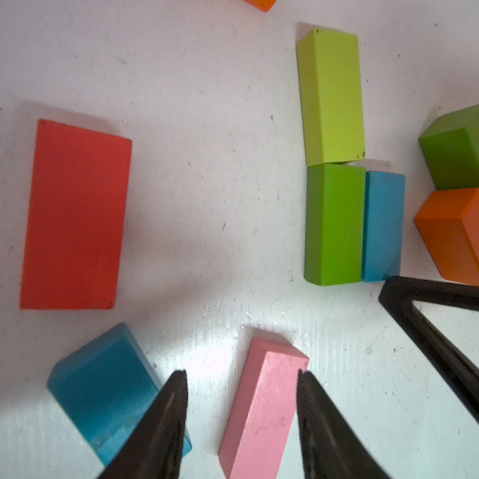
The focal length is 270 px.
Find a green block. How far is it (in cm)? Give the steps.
Position in the image: (327, 48)
Edge pixels: (301, 98), (361, 93)
Span in the image = √((361 − 301)² + (98 − 93)²) = 60 px
Actual span ≈ 3.2 cm
Depth = focal length × actual span ÷ span in the image = 270 × 3.2 ÷ 60 = 14.4 cm
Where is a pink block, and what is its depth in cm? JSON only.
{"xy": [263, 410], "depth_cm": 13.1}
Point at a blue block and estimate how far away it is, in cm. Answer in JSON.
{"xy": [103, 384], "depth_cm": 10.2}
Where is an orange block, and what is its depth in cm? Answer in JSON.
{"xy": [452, 220], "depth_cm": 16.7}
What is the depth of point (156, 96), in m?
0.12
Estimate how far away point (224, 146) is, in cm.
12.8
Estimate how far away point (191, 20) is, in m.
0.12
